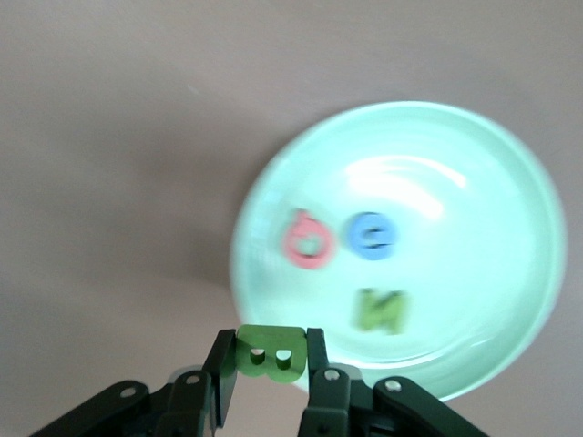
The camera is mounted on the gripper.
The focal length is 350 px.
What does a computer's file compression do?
It encodes data so that it takes up less storage space.

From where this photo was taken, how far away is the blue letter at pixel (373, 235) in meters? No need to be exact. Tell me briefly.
Looks like 0.23 m.

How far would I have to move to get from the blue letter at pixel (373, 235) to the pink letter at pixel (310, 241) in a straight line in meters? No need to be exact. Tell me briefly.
Somewhere around 0.04 m.

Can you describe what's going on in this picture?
A black gripper is holding a small green piece with holes in it near the bottom of the view. Beyond it, a shiny pale green plate with a few colourful letter-like shapes on it rests on a plain greyish surface, and that background is out of focus.

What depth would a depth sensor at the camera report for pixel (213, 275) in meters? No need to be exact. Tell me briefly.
0.24 m from the camera.

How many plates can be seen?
There is one plate.

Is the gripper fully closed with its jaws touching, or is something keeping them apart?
The jaws are not fully closed, as an object sits between them.

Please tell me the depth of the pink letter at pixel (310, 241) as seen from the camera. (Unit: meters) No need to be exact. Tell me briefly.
0.23 m.

